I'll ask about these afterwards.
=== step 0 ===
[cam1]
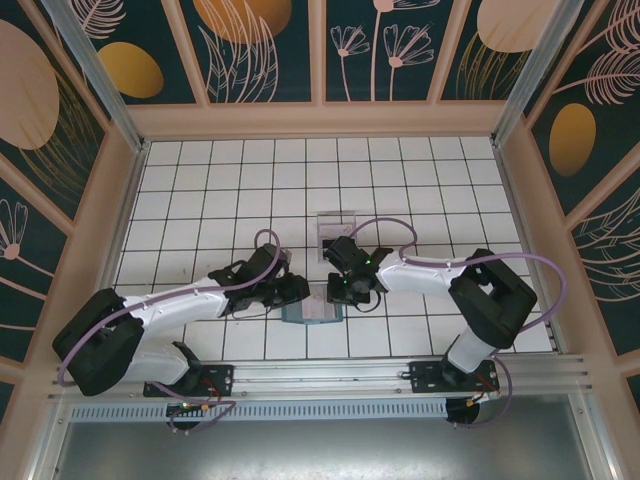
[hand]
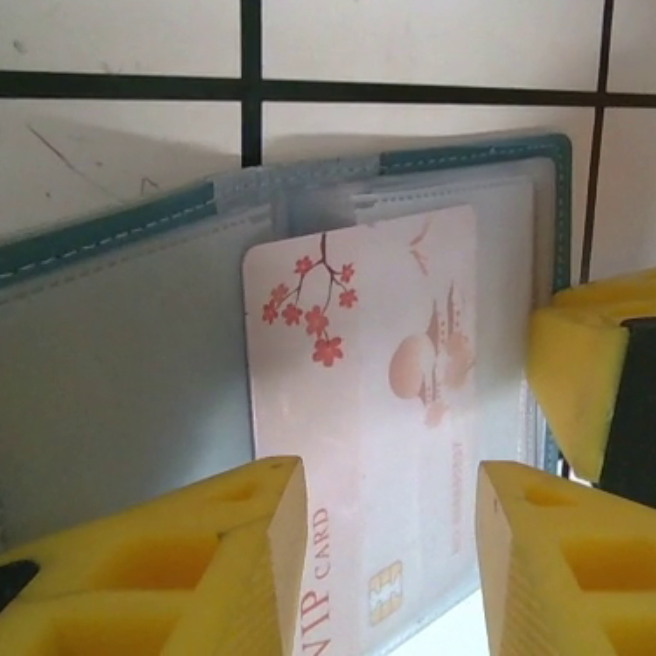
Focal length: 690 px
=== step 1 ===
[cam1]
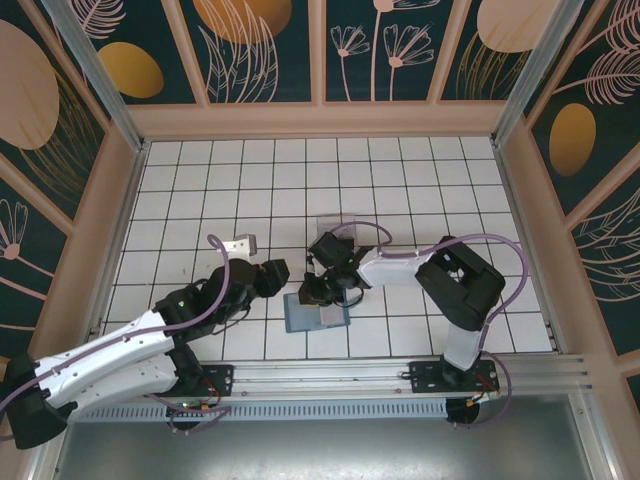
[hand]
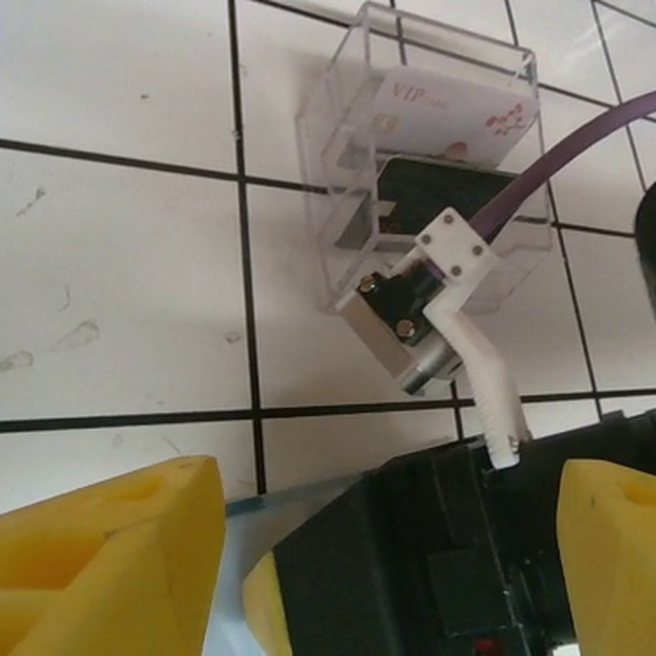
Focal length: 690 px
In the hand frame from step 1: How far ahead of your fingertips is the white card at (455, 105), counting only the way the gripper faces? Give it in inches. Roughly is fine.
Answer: ~9 in.
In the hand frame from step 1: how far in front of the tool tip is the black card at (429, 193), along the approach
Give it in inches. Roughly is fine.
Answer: ~8 in.
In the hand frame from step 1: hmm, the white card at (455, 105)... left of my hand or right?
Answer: Right.
